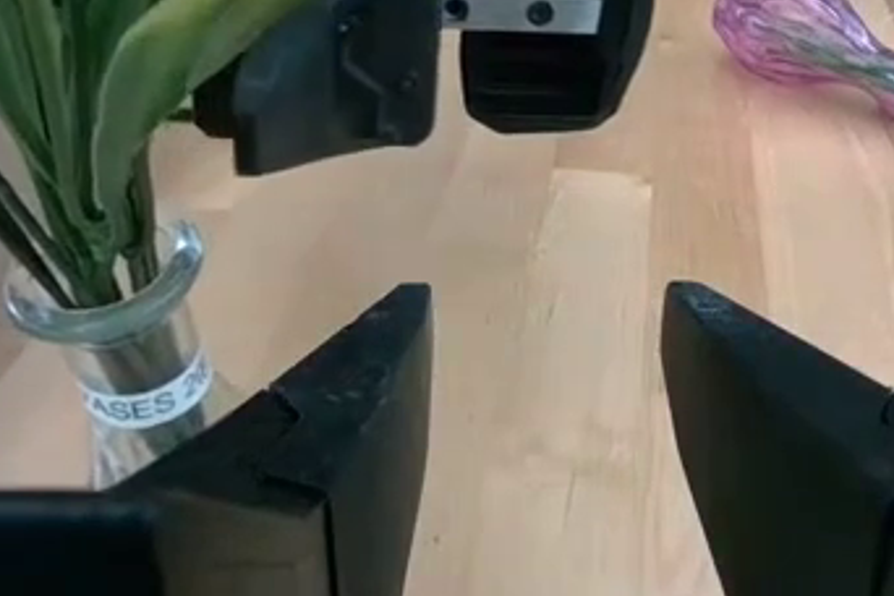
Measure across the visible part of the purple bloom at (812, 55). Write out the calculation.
Real size ≈ 4.9 cm
Edge pixels: (795, 85), (844, 1)
Size in pixels = √((844 - 795)² + (85 - 1)²) = 97 px
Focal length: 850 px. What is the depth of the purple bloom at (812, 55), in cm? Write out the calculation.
Distance = focal length × real size / size in pixels = 850 × 4.9 / 97 = 42.9 cm
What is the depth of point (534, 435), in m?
0.287
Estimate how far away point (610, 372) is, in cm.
30.8
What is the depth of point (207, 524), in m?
0.039
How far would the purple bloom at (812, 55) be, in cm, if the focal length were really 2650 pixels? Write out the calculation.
Distance = focal length × real size / size in pixels = 2650 × 4.9 / 97 = 133.9 cm
